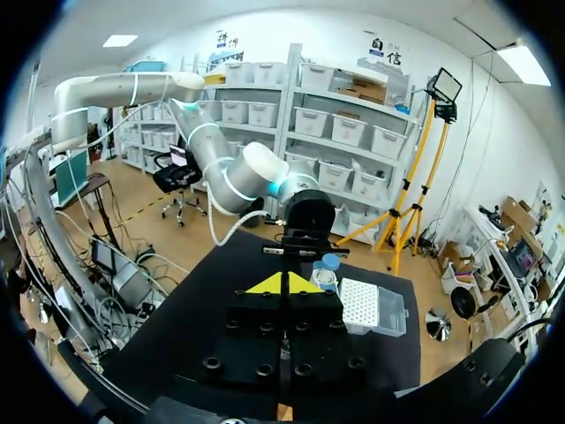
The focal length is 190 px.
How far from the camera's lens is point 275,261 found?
55.1 cm

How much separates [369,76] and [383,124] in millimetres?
582

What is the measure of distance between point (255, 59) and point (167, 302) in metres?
2.450

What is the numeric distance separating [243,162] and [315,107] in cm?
175.1

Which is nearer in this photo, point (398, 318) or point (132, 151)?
point (398, 318)

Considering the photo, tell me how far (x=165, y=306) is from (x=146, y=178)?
3.007 meters

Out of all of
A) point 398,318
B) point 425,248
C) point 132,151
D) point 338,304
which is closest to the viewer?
point 338,304

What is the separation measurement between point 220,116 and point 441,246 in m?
3.189

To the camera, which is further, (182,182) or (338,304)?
(182,182)

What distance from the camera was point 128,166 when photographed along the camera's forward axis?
2803 millimetres

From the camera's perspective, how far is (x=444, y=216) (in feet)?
5.767

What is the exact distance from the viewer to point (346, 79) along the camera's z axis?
1.490m

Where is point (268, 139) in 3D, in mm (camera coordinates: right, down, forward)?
(-191, -739, 1961)

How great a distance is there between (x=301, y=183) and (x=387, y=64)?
2.027 metres

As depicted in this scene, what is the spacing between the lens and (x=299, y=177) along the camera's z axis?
0.393 m

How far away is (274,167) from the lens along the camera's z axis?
0.382 metres

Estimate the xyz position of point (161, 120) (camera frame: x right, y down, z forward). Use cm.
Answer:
(-173.0, -119.3, 197.3)

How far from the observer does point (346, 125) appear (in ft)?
4.497

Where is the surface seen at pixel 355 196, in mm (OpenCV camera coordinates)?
(632, -89, 1624)

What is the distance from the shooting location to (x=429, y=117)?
3.288 feet

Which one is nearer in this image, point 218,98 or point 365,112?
point 365,112

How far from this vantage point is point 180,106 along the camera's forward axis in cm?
44.5

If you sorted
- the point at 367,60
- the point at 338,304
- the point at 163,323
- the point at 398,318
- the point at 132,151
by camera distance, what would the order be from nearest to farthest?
1. the point at 338,304
2. the point at 163,323
3. the point at 398,318
4. the point at 367,60
5. the point at 132,151
